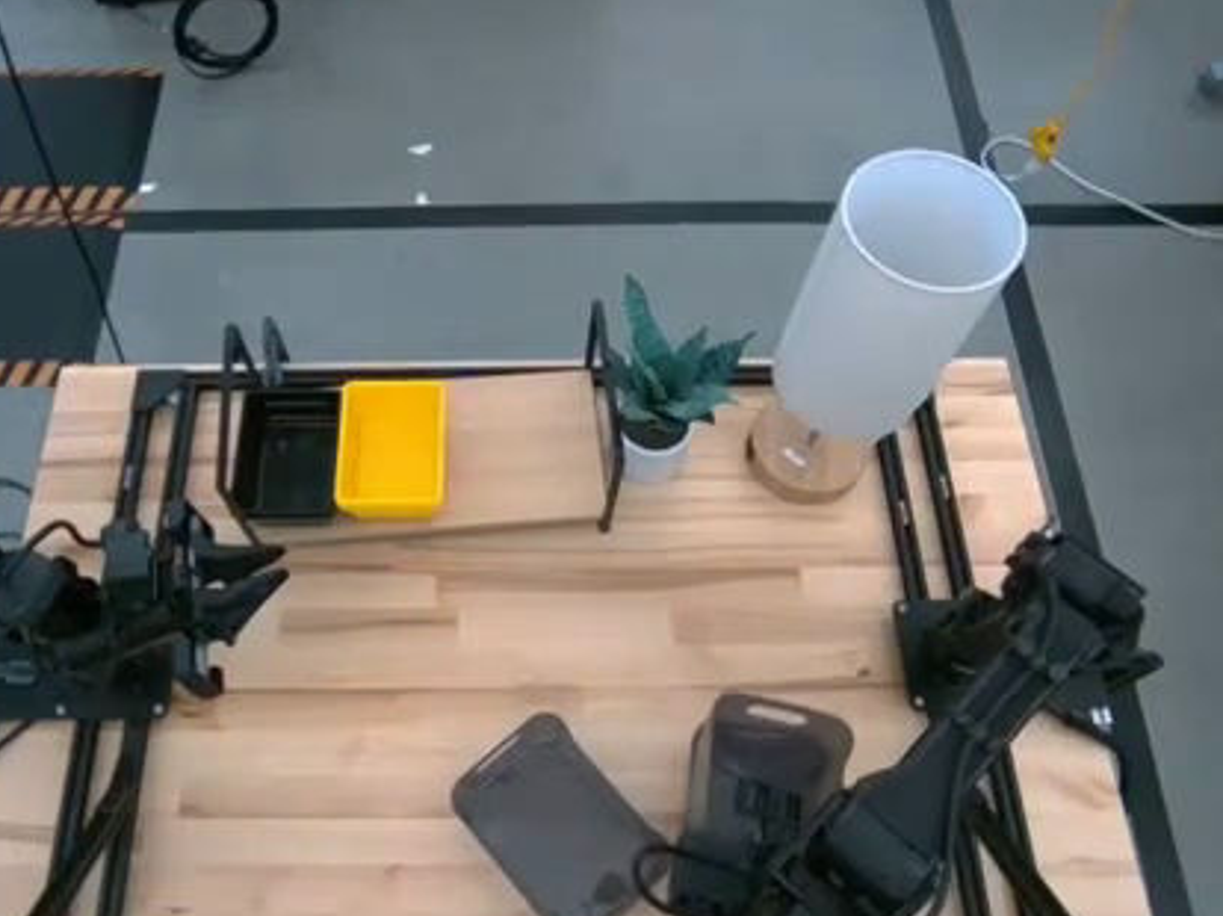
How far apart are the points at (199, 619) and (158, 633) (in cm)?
5.8
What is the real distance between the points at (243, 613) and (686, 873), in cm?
41.2
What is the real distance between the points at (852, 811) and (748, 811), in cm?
18.2
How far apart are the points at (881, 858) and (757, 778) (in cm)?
19.8
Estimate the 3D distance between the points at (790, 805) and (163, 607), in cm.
53.1
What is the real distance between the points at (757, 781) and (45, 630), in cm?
58.1
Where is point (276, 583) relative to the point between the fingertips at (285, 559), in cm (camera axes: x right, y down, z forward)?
-0.5, 1.9, -0.9
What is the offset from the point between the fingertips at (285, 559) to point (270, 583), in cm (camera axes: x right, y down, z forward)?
-0.9, 1.9, -1.3
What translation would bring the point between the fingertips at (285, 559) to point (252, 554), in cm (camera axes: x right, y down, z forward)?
-2.9, -0.5, 0.4
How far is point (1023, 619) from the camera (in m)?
0.610
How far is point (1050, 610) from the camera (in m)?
0.605
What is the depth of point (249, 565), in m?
0.816
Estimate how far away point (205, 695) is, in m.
0.756
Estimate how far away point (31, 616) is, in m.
0.724
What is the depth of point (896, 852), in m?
0.568
